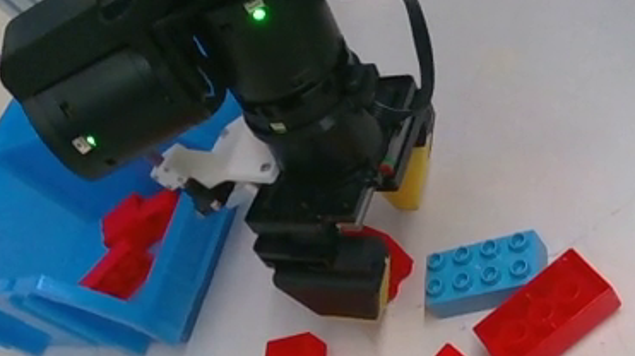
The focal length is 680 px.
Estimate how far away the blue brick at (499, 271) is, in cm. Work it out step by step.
Real size ≈ 6.7 cm
Endpoints: (425, 289), (546, 260)
Apparent size = sqrt((546 - 425)^2 + (289 - 260)^2) = 124 px
Depth = focal length * real size / apparent size = 680 * 6.7 / 124 = 36.7 cm
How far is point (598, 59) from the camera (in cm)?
41.9
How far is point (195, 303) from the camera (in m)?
0.483
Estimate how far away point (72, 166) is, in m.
0.276
